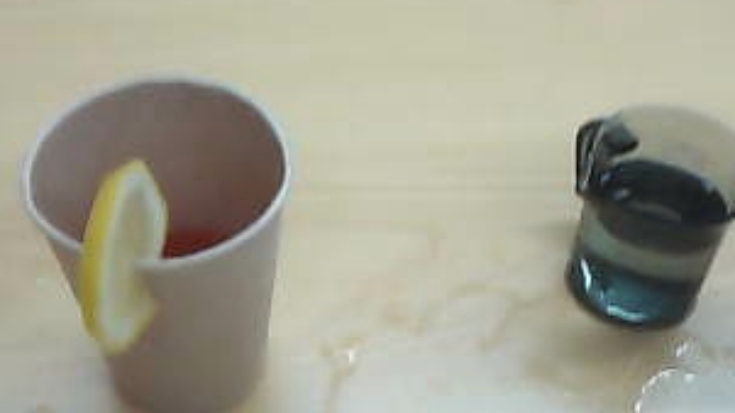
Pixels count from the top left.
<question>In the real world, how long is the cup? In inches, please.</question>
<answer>About 3.2 inches</answer>
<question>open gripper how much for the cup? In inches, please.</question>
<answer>About 2.0 inches</answer>
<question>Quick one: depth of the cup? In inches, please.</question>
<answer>About 14.6 inches</answer>
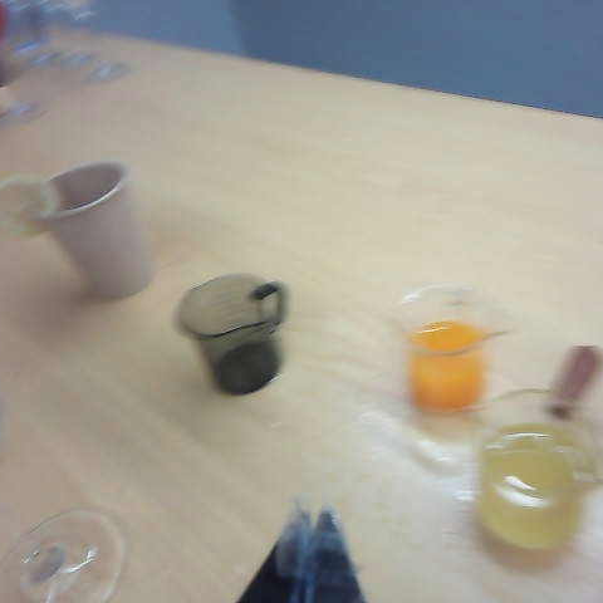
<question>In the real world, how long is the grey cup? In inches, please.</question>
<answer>About 3.2 inches</answer>
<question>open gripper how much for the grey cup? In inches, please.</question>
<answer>About 2.3 inches</answer>
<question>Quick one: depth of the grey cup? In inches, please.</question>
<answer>About 13.9 inches</answer>
